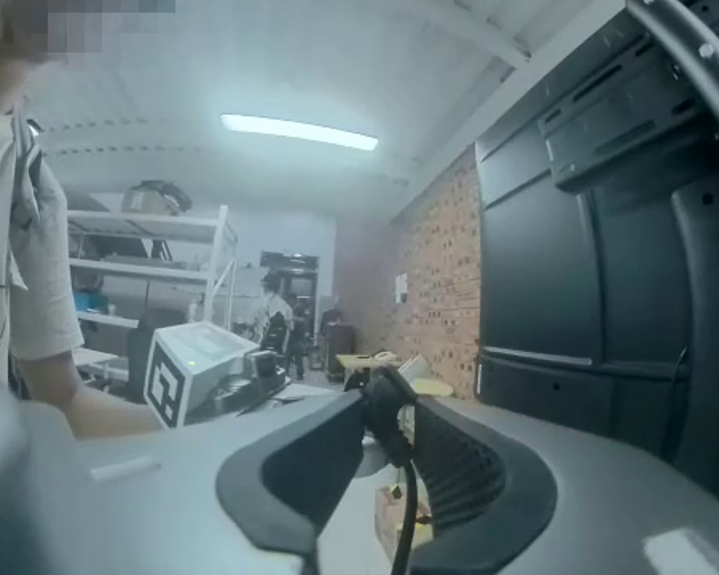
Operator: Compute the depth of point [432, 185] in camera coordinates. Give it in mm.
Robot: 1910 mm
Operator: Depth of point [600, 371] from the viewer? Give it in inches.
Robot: 8.0 in
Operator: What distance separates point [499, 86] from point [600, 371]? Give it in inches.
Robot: 68.2 in
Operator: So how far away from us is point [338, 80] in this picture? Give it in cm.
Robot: 136.5 cm
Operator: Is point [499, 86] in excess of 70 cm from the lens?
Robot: yes
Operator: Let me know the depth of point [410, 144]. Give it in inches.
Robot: 78.0 in
